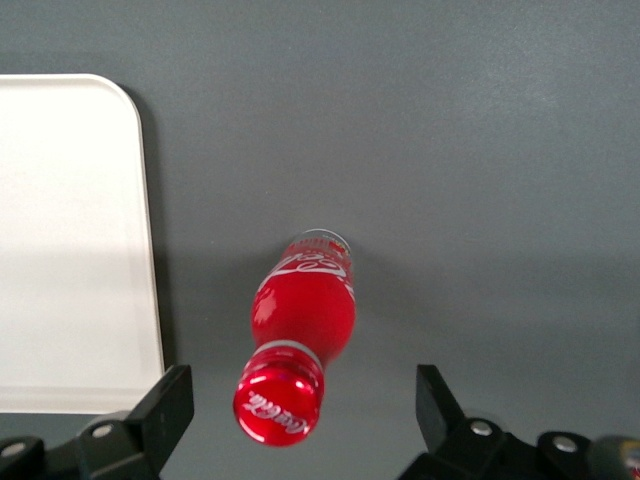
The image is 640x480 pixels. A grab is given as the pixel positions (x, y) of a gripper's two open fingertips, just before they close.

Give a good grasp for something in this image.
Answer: [[223, 348], [350, 377]]

